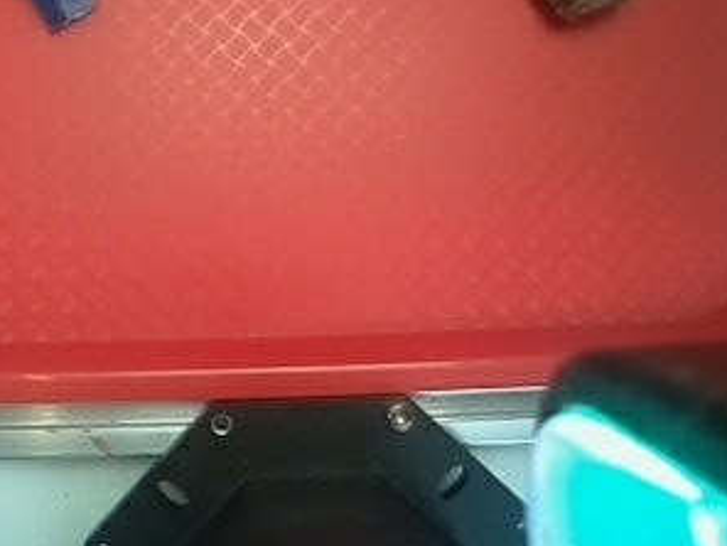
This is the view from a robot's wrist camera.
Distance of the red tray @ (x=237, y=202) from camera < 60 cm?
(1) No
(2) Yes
2
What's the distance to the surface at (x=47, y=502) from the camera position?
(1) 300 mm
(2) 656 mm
1
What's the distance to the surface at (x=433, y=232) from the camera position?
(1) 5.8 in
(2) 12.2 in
2
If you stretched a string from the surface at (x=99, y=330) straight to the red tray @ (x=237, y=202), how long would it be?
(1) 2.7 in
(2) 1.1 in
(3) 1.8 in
1
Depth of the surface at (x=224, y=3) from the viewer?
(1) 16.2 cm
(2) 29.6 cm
2
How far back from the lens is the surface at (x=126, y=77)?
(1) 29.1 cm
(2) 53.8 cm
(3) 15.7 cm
1
